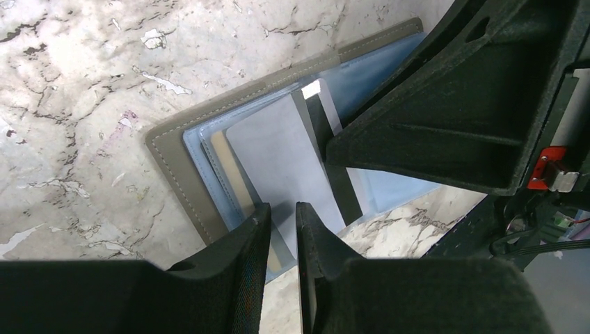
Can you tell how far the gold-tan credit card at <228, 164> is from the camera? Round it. 14 centimetres
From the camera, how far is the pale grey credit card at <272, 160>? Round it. 14 centimetres
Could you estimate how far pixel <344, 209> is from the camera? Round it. 17 centimetres
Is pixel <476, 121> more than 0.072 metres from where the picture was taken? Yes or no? yes
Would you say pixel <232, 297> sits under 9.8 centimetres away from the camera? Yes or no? yes
